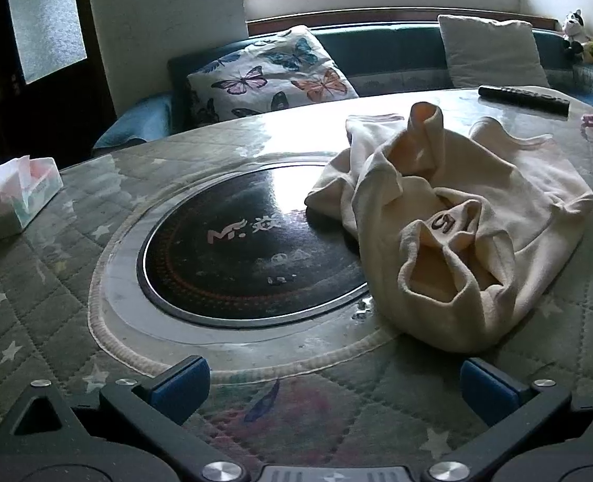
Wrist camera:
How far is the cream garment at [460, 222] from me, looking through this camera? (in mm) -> The depth is 225 millimeters.
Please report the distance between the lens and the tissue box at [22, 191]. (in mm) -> Close to 421 millimeters.
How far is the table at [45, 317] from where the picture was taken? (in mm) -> Approximately 272 millimeters.
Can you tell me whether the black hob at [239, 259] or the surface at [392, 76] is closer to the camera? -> That's the black hob at [239, 259].
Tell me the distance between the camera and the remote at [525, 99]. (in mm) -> About 547 millimeters from the camera.
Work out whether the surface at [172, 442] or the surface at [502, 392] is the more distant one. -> The surface at [502, 392].
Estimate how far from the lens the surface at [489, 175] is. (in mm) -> It's roughly 291 millimeters from the lens.
